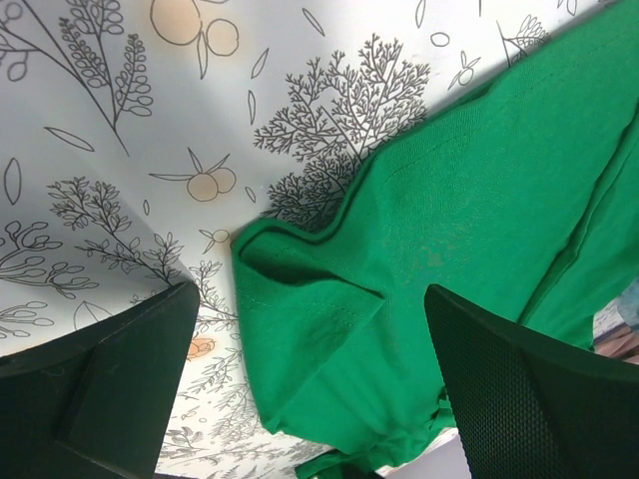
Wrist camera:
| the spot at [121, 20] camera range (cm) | 8.1 |
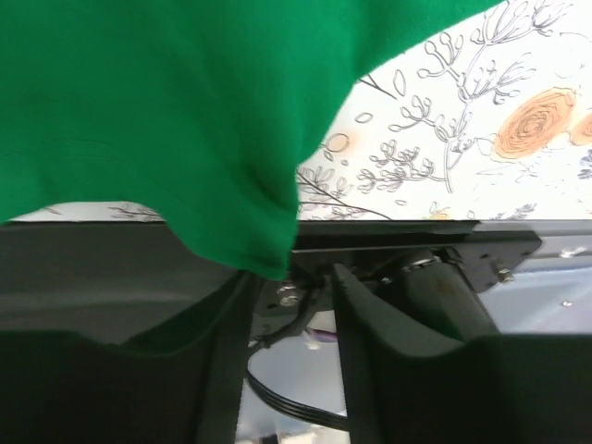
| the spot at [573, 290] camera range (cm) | 38.1 |
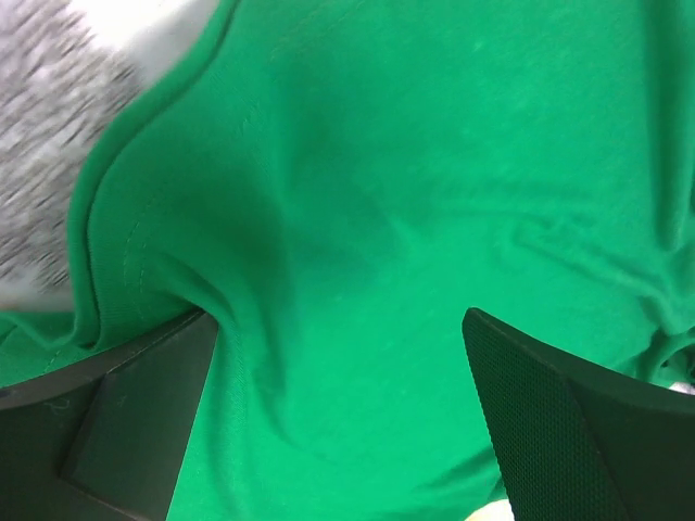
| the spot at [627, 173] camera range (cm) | 19.6 |
